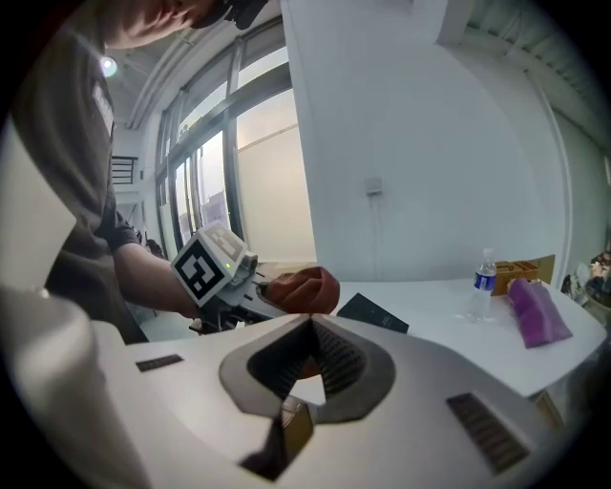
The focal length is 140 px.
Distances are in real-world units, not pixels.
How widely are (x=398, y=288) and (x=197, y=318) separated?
0.755 m

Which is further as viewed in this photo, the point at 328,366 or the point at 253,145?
the point at 253,145

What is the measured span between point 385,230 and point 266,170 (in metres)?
1.118

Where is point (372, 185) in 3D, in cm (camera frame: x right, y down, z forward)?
(33.8, -29.8, 68.4)

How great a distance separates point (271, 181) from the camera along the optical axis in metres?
1.223

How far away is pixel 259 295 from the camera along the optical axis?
0.190 metres

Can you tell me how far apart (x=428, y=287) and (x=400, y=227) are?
331 mm

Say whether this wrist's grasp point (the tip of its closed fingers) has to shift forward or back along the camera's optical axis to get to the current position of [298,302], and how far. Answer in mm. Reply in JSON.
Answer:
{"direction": "forward", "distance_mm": 88}

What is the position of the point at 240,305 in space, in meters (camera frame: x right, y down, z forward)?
(-0.081, 0.074, 0.155)

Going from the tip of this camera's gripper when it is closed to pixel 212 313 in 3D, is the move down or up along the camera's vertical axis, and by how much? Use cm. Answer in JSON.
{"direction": "down", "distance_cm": 3.4}

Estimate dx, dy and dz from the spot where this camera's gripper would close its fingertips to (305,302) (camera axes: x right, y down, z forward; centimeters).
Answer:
(0.3, 3.0, 8.6)

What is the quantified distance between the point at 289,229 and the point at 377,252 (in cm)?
75.1

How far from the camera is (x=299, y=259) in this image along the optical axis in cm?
125.3

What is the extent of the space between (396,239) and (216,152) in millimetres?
2034

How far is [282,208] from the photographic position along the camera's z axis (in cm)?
123.1

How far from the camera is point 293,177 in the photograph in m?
1.134

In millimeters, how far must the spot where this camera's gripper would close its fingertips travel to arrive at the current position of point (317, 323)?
20

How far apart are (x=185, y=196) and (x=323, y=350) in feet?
8.328

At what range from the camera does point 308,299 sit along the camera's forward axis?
194 millimetres

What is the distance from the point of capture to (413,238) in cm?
66.0

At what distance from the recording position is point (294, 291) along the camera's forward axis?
20.5cm

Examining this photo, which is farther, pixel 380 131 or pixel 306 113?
pixel 306 113

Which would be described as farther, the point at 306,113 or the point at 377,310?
the point at 306,113

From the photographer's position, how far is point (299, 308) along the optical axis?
19.1 cm

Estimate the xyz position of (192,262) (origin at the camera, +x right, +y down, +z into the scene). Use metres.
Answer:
(-0.126, 0.021, 0.133)

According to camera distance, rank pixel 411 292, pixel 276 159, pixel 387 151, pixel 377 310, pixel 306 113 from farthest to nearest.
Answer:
1. pixel 276 159
2. pixel 306 113
3. pixel 387 151
4. pixel 411 292
5. pixel 377 310

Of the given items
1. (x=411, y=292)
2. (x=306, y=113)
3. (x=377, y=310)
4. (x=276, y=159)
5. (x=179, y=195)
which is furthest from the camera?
(x=179, y=195)
